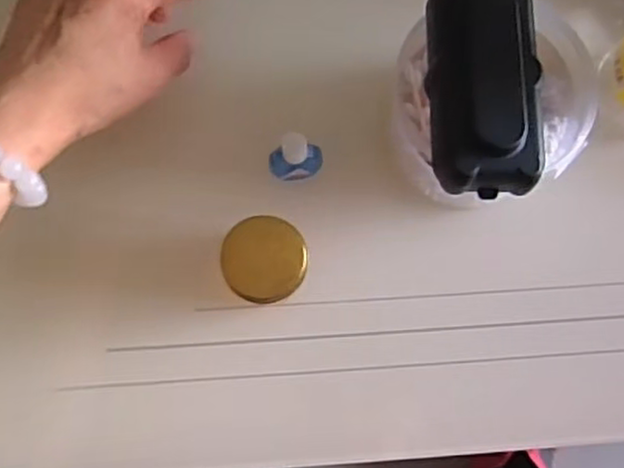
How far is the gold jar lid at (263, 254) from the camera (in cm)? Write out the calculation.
Edges: (263, 215), (263, 304)
Real span ≈ 4.4 cm
Span in pixels = 304 - 215 = 89 px
Focal length ≈ 680 px
Depth = focal length · real span / span in pixels = 680 · 4.4 / 89 = 33.6 cm
